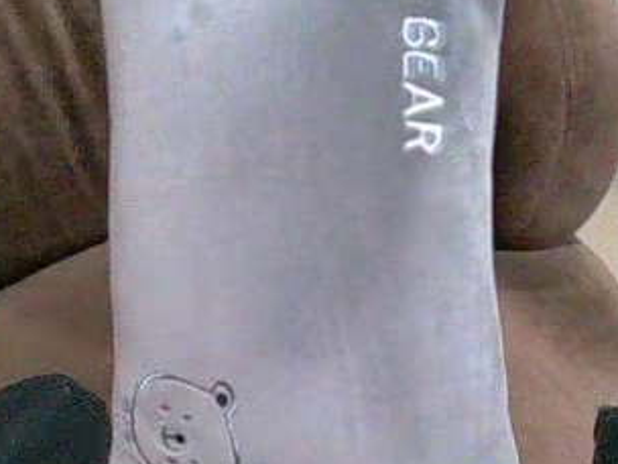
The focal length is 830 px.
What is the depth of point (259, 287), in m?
0.472
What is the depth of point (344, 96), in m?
0.441
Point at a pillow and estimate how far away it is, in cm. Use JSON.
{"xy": [305, 17], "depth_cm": 43.7}
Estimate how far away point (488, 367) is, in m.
0.483
